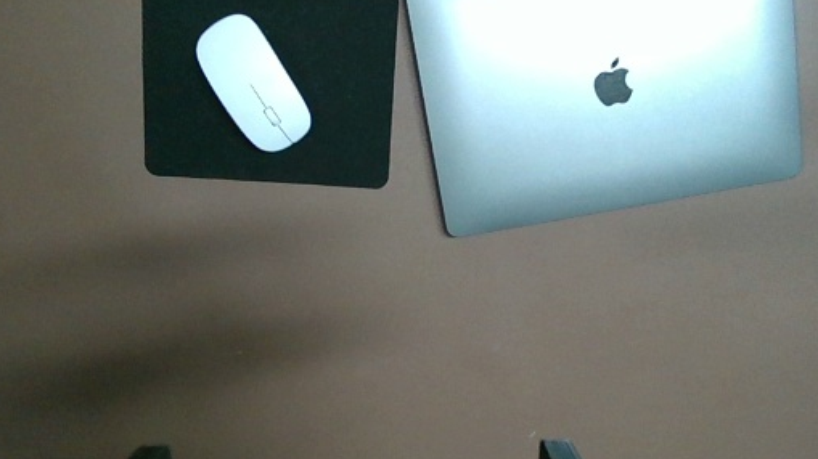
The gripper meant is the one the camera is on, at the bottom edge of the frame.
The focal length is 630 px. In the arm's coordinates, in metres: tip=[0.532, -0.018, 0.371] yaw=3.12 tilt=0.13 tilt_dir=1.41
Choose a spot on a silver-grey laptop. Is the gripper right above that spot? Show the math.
Silver-grey laptop: pixel (609, 77)
Going straight down, the gripper lands at: (394, 199)
Gap right in the picture ≈ 0.176 m
Gap up in the picture ≈ 0.099 m
Picture right, in the arm's axes = (cos(yaw), sin(yaw)) = (cos(3.12), sin(3.12)) = (-1.000, 0.022)
Picture up, in the arm's axes = (-sin(yaw), cos(yaw)) = (-0.022, -1.000)
Move = gap right × picture right + gap up × picture up = 0.176 × (-1.000, 0.022) + 0.099 × (-0.022, -1.000) = (-0.178, -0.095) m
Goal = tip + move = (0.532, -0.018) + (-0.178, -0.095) = (0.354, -0.113) m
Length of the move = √((-0.178)² + (-0.095)²) = 0.202 m
Lined up (within 0.02 m)? 0.202 ≥ 0.02, so no
